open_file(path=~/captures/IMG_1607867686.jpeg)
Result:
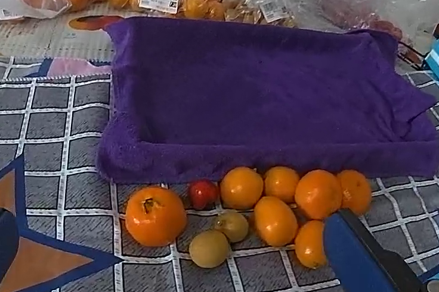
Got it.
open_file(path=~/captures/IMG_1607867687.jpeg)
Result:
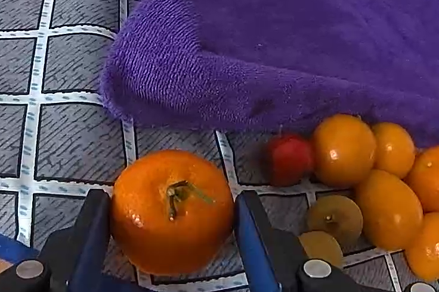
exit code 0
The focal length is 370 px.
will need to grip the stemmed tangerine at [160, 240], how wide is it 37 mm
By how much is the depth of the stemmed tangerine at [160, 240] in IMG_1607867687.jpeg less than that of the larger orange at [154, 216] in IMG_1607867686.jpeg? 136 mm
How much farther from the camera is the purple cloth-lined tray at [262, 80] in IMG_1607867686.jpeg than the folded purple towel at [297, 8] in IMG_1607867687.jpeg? 170 mm
